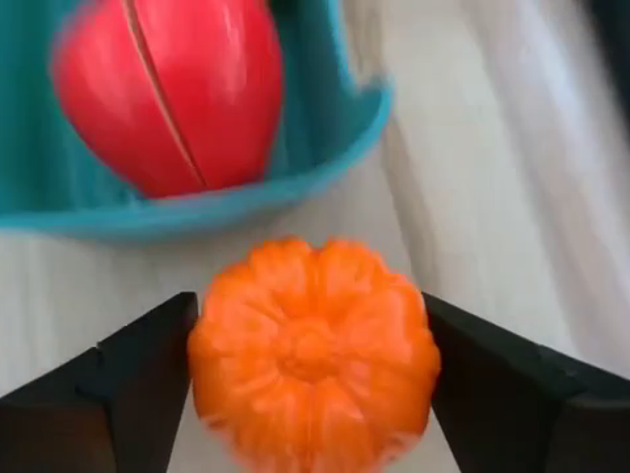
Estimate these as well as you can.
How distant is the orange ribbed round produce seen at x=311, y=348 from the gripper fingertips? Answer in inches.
roughly 1.3 in
